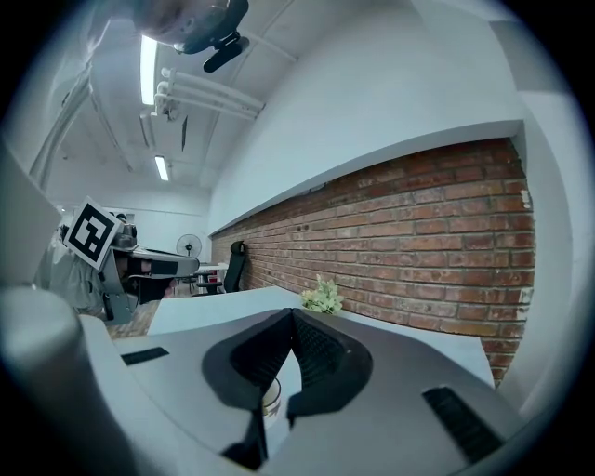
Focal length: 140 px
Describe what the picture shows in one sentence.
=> A fisheye view over black gripper fingers toward a white table with a leafy plant and part of a cup, in a room with exposed brickwork, a fan and a black chair in the background.
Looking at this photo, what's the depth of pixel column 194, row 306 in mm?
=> Its depth is about 579mm.
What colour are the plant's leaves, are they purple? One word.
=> Green
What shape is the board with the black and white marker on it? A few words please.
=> Square, tilted on its corner
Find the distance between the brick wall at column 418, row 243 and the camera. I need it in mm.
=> Roughly 416mm from the viewpoint.
